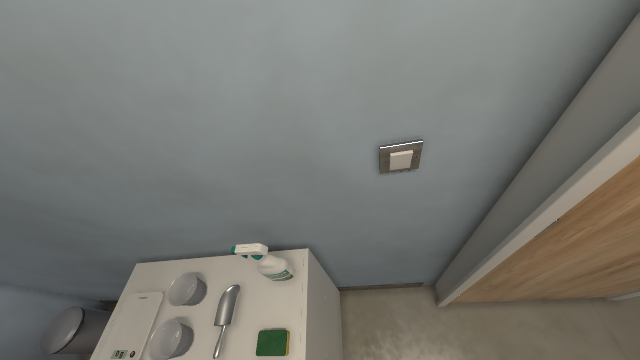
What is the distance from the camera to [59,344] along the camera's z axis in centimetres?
131.3

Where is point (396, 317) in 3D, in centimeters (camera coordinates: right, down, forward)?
(45.6, 81.9, 134.2)

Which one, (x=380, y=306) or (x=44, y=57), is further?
(x=380, y=306)

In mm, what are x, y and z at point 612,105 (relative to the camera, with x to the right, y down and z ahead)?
(418, -106, 322)

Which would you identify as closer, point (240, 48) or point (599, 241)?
point (240, 48)

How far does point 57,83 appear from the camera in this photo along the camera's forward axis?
353 millimetres

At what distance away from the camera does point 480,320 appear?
1.250 m

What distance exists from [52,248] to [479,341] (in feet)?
6.650

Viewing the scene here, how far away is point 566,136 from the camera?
398 millimetres

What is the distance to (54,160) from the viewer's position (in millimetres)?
493

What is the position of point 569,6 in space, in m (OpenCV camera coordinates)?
(0.307, -0.214, 0.277)

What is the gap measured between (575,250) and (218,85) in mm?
1002

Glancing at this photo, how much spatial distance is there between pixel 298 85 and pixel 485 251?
0.782 meters

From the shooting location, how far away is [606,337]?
1.107 metres

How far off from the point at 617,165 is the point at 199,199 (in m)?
0.822

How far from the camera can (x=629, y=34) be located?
29.2cm

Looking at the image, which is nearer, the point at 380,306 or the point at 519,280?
the point at 519,280

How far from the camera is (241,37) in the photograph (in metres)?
0.303

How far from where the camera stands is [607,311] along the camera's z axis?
116.1cm

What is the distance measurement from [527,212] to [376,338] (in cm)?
116.1

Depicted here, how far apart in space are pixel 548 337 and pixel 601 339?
221 millimetres

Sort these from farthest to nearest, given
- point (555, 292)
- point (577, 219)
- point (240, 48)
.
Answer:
point (555, 292)
point (577, 219)
point (240, 48)

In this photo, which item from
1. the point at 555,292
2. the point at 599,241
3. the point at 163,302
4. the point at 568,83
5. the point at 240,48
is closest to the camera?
the point at 240,48
